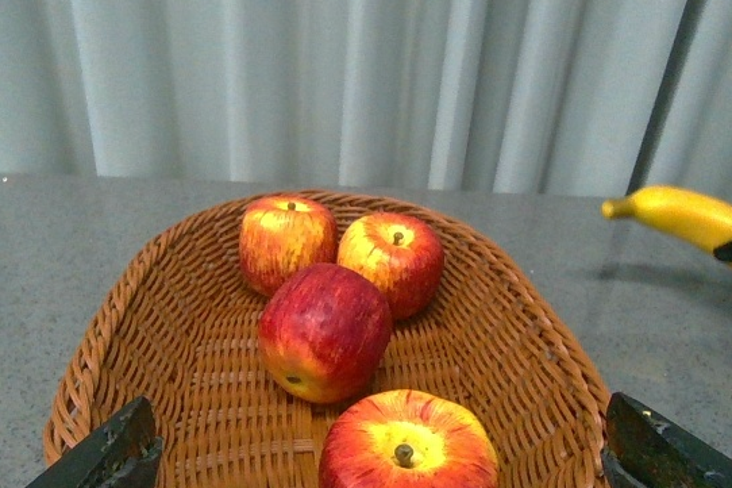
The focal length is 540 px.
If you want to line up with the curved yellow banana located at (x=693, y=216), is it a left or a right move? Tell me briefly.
Confirmed: right.
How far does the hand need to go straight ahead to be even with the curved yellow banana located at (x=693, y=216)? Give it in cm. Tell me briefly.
26.8 cm more.
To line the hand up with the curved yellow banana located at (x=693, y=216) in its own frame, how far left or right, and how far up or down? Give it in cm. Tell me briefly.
Go 24.9 cm right and 7.2 cm down.
